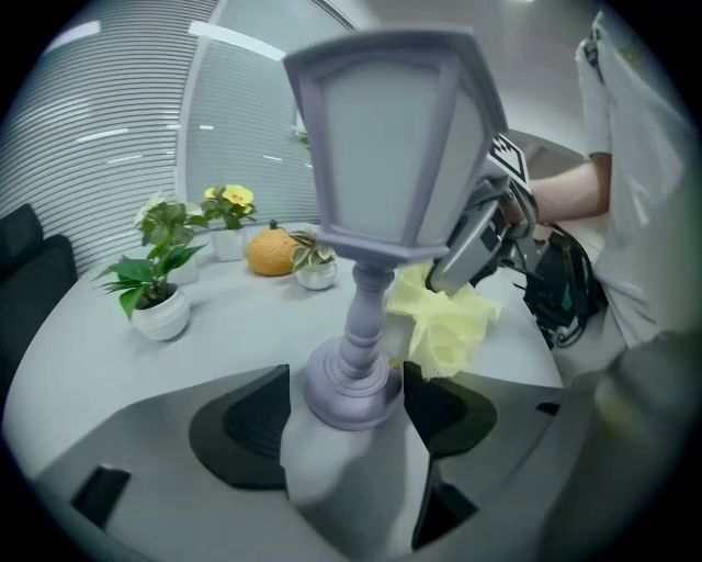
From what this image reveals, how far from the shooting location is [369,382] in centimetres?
9.5

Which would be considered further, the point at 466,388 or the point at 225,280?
the point at 225,280

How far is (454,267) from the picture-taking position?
12.1 cm

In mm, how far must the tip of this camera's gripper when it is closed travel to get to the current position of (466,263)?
112

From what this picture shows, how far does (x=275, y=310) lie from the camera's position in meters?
0.188

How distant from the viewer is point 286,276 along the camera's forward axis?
272 mm

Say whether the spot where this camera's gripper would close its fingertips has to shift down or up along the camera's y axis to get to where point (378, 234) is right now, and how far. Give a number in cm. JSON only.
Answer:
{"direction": "up", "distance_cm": 6.8}

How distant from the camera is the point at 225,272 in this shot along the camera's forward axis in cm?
25.8

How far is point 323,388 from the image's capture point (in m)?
0.093

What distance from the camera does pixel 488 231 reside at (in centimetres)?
11.2

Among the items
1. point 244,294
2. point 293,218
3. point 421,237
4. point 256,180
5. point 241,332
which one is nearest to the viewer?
point 421,237

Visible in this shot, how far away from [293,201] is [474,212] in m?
0.933

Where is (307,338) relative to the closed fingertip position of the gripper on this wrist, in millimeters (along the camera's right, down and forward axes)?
(-51, 3, 46)

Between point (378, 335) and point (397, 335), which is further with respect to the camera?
point (397, 335)

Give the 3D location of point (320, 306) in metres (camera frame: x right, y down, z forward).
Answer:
(-0.039, 0.032, 0.207)

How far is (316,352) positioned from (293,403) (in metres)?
0.040

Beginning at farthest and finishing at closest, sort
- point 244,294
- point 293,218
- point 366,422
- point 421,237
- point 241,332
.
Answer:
1. point 293,218
2. point 244,294
3. point 241,332
4. point 366,422
5. point 421,237

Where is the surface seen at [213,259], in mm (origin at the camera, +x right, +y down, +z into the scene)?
(-308, -50, 305)

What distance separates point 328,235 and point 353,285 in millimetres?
218

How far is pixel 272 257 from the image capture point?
9.66 inches

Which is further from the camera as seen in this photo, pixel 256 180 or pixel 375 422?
pixel 256 180

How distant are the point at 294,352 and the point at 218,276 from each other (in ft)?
0.730

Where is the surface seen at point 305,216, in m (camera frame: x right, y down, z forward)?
(-0.280, -0.402, 0.956)

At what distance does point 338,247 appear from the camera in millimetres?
55

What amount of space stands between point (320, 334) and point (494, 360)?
197 mm

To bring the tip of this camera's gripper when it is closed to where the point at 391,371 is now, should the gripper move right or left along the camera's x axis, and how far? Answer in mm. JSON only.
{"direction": "right", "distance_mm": 20}

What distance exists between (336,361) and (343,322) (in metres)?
0.083
